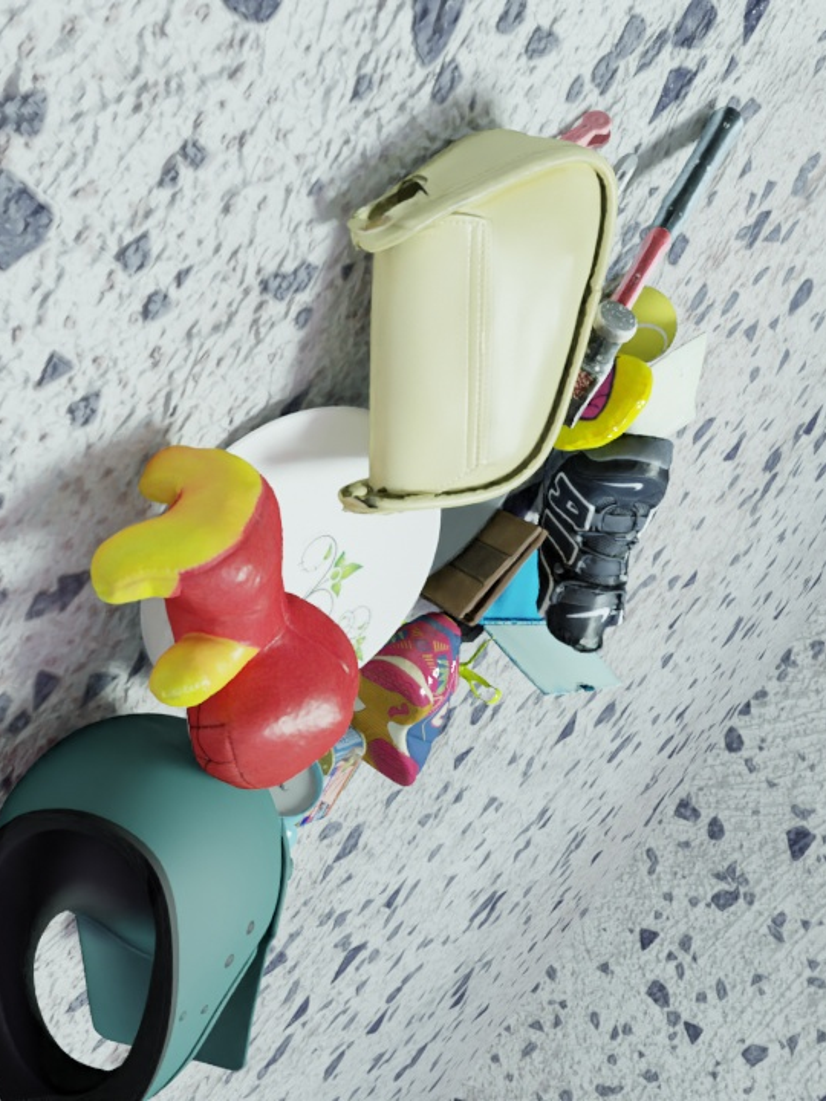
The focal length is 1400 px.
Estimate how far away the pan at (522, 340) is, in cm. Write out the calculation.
Edge pixels: (528, 135), (528, 550)
Real span parallel to the image plane ~ 30.4 cm
Span in pixels = 550 - 135 = 415 px
Distance from the camera = focal length * real span / span in pixels = 1400 * 30.4 / 415 = 102.6 cm
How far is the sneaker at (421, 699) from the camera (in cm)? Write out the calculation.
Edge pixels: (463, 634), (362, 759)
Real span parallel to the image plane ~ 13.9 cm
Span in pixels = sqrt((463 - 362)**2 + (759 - 634)**2) = 161 px
Distance from the camera = focal length * real span / span in pixels = 1400 * 13.9 / 161 = 120.9 cm
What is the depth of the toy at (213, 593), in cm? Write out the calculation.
Edge pixels: (146, 464), (314, 762)
Real span parallel to the image plane ~ 19.8 cm
Span in pixels = sqrt((314 - 146)**2 + (762 - 464)**2) = 342 px
Distance from the camera = focal length * real span / span in pixels = 1400 * 19.8 / 342 = 81.1 cm
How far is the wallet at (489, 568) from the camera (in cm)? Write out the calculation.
Edge pixels: (519, 516), (444, 613)
Real span parallel to the image plane ~ 10.0 cm
Span in pixels = sqrt((519 - 444)**2 + (613 - 516)**2) = 123 px
Distance from the camera = focal length * real span / span in pixels = 1400 * 10.0 / 123 = 113.8 cm
